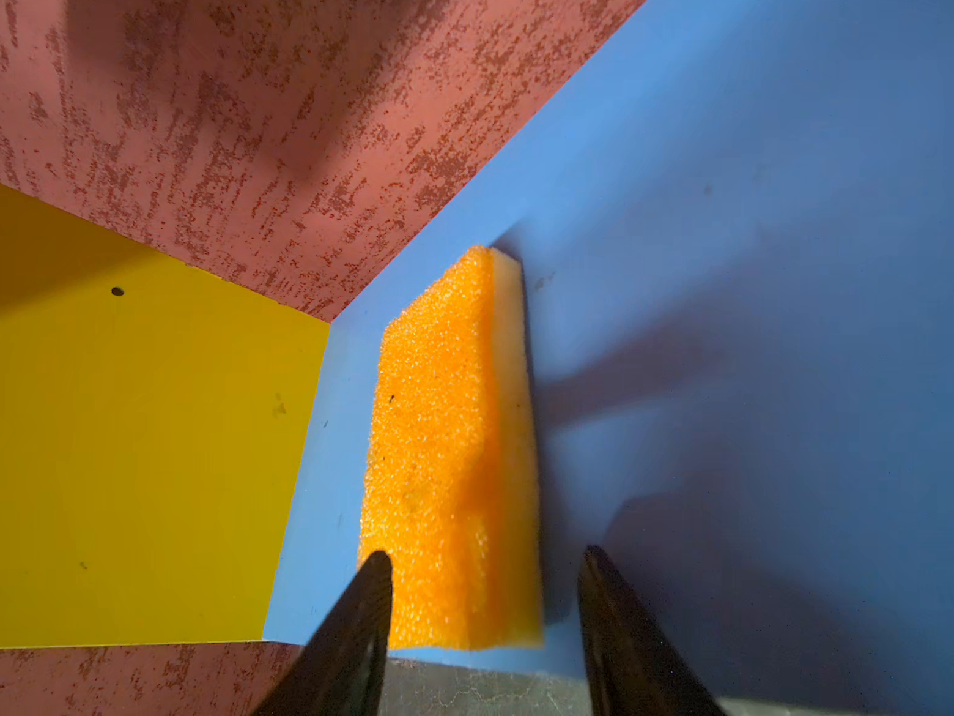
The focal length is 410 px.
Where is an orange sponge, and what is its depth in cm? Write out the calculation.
Location: (446, 439)
Edges: (440, 278), (453, 648)
Span in pixels = √((453 − 440)² + (648 − 278)²) = 370 px
Actual span ≈ 11.1 cm
Distance from the camera = focal length × actual span ÷ span in pixels = 410 × 11.1 ÷ 370 = 12.3 cm
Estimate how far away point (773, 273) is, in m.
0.088
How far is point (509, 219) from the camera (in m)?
0.181
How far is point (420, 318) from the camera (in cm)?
16.5
